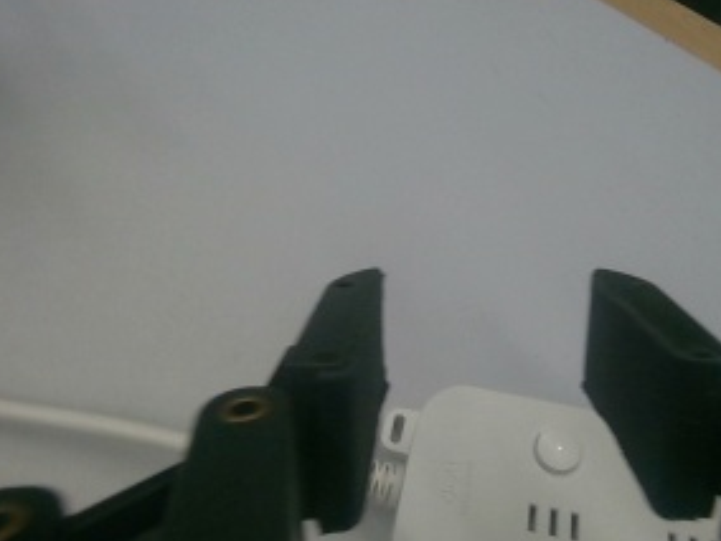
Let me know the depth of the strip at (524, 494). Report lengths in centimetres.
Answer:
16.0 cm
Answer this for the image: the surface at (656, 229) closer to the camera than the surface at (602, 316)?
Answer:
no
What is the depth separation between the surface at (707, 201) and the surface at (247, 16), the farther of the two, in centimetres?
Answer:
10.3 cm
Quick one: depth of the surface at (8, 450), in centimetres?
Answer:
20.3 cm
The surface at (602, 316) to the strip at (524, 494), how far, in centimetres?
Answer:
9.3 cm
What is the depth value of the surface at (46, 359), in centimetres?
Answer:
22.5 cm
